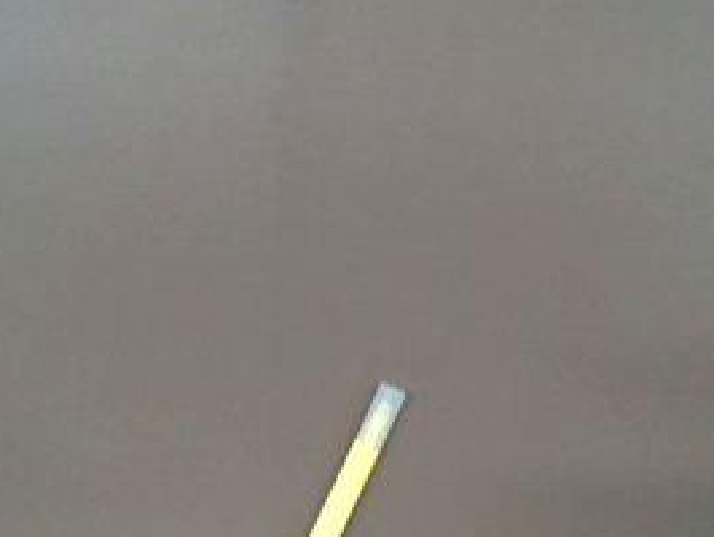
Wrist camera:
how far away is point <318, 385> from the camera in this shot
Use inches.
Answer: 22.9in.
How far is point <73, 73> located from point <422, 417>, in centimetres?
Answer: 26.9cm.
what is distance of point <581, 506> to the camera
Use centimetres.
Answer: 58.4cm.
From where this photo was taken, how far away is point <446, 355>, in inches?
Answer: 22.6in.
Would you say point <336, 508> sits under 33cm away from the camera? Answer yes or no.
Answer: No.
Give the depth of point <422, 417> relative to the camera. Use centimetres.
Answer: 58.0cm.
